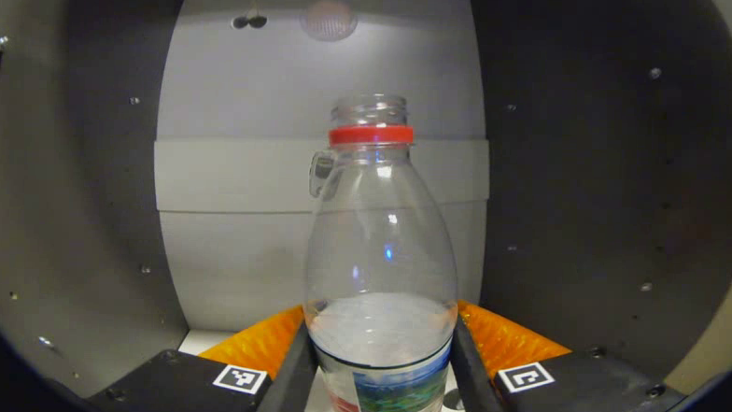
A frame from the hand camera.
Q: What's the spatial distance between the surface at (590, 244) and the surface at (554, 235)? In m, please. Round it.
A: 0.04 meters
Q: What's the range from the camera to the surface at (590, 244)? In m, please. Round it.
A: 0.19 meters
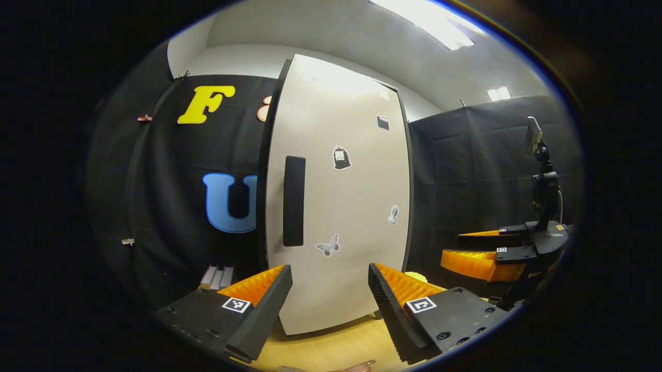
Q: What's the spatial distance between the surface at (282, 99) and the surface at (402, 215)? In m, please. Round it.
A: 0.41 meters
Q: What's the range from the camera to the surface at (292, 295)? In m, please. Round it.
A: 0.26 meters
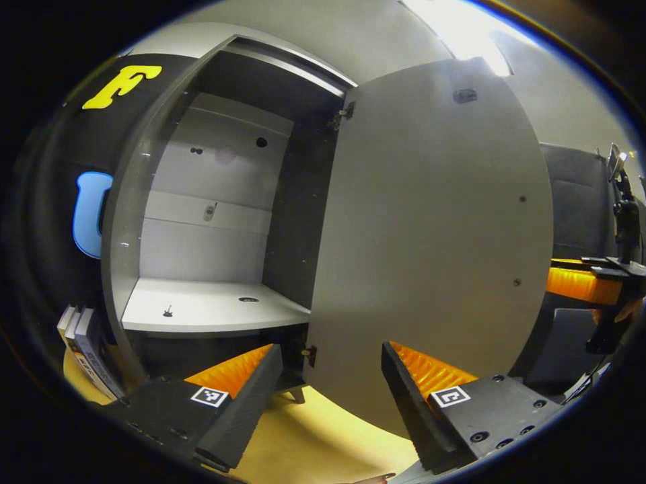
Q: What's the spatial distance between the surface at (228, 171) and the surface at (398, 114)? In m, please. Round it.
A: 0.45 meters
Q: What's the range from the camera to the surface at (178, 294)? In m, please. Round it.
A: 0.37 meters
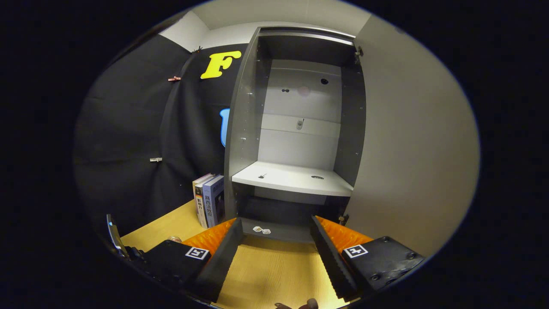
Q: What's the spatial distance between the surface at (180, 80) and the surface at (258, 250)? In m, please. Round it.
A: 1.39 meters
Q: What's the range from the camera to the surface at (286, 196)? In m, please. Round it.
A: 0.67 meters
